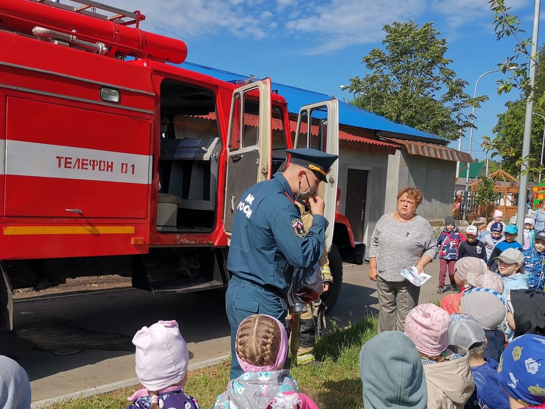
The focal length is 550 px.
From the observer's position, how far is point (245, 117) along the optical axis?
20.3 ft

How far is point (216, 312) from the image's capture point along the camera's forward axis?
735 cm

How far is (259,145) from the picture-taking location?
5585mm

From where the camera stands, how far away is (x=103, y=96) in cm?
469

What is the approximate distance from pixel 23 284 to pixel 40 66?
72.5 inches

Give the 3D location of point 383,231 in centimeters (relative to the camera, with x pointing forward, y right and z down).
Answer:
(493, 98, 24)

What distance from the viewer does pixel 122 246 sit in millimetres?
4877

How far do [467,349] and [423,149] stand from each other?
52.9ft

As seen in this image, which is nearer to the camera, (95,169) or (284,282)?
(284,282)

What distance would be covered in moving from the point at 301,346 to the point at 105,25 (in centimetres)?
343

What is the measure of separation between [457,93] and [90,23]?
2434 centimetres

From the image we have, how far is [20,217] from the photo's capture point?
421cm

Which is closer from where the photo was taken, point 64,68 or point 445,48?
point 64,68

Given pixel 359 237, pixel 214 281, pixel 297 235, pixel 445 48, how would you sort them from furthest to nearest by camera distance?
pixel 445 48 > pixel 359 237 > pixel 214 281 > pixel 297 235

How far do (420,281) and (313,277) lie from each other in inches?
57.9

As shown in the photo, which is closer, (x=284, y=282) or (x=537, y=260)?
(x=284, y=282)

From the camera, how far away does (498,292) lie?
3.69 meters

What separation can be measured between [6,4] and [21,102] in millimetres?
836

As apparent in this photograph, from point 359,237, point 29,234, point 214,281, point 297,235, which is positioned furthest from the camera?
point 359,237

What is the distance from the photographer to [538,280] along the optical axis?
7.44 metres

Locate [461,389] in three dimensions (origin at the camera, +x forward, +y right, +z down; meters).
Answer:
(2.33, 0.80, 0.78)

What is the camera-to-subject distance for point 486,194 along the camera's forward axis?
2786 centimetres

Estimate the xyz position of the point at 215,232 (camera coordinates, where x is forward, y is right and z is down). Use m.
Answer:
(5.79, -0.60, 0.29)
